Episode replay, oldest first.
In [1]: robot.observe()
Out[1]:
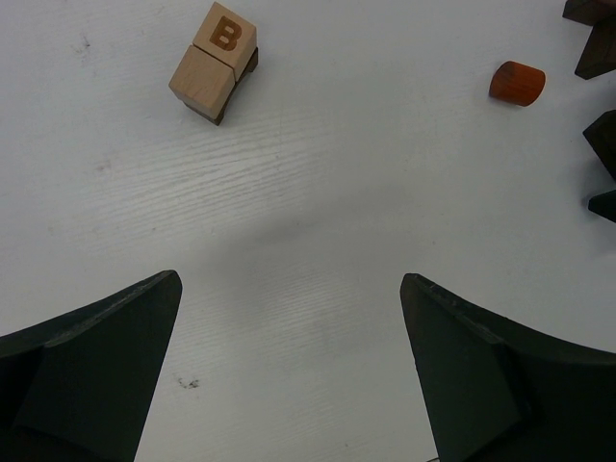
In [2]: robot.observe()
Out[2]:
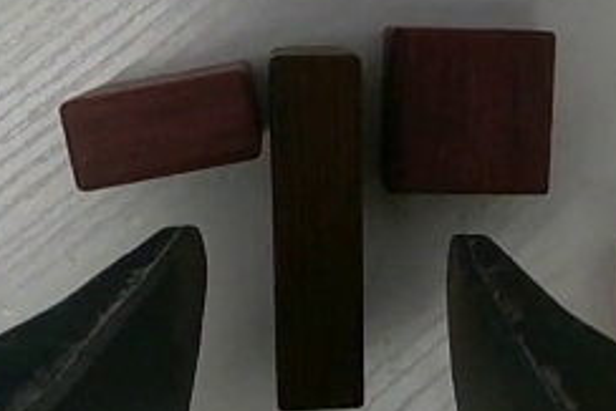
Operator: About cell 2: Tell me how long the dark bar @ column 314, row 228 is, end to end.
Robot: 5.8 cm
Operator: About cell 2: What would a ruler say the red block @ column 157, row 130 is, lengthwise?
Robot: 3.1 cm
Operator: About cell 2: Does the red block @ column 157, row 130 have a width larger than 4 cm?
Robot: No
